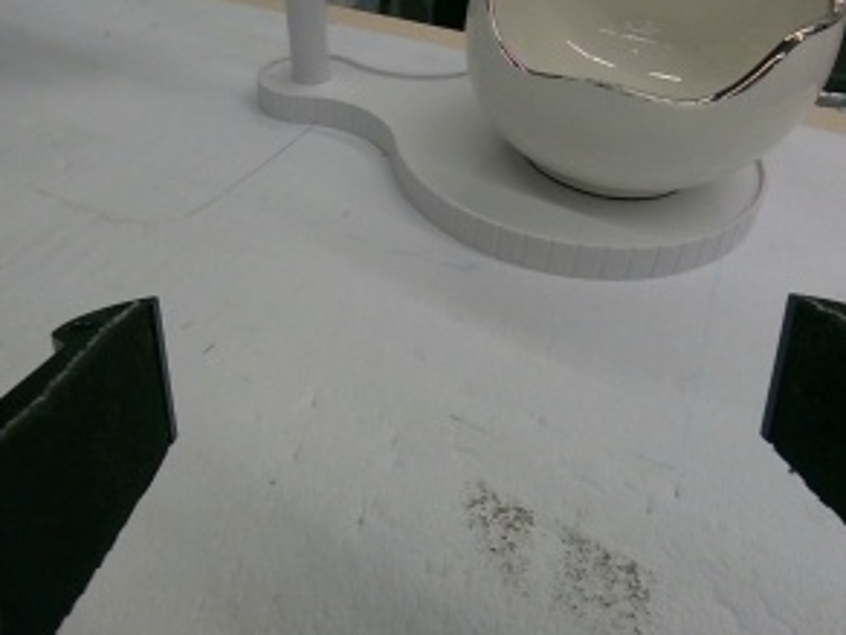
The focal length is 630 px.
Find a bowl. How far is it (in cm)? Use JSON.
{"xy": [656, 47], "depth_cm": 26.7}
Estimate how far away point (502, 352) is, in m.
0.212
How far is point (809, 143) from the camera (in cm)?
32.2
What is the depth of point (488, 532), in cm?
16.5
